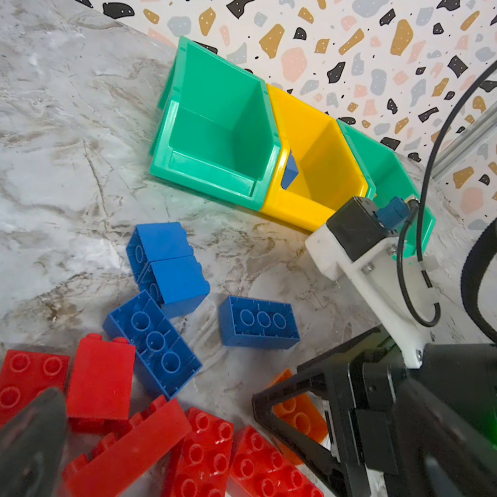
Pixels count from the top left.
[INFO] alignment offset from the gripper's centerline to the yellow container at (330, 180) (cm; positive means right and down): (13.3, 7.7)
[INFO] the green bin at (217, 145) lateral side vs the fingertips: left
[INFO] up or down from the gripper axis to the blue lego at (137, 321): down
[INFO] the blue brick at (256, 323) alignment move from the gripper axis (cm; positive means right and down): (2.1, 10.3)
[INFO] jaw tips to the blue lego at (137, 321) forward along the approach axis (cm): 10.5
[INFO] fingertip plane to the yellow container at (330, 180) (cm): 35.1
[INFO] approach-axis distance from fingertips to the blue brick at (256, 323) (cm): 13.5
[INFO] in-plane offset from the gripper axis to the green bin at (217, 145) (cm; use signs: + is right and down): (-1.6, 3.4)
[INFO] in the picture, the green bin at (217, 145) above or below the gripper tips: above
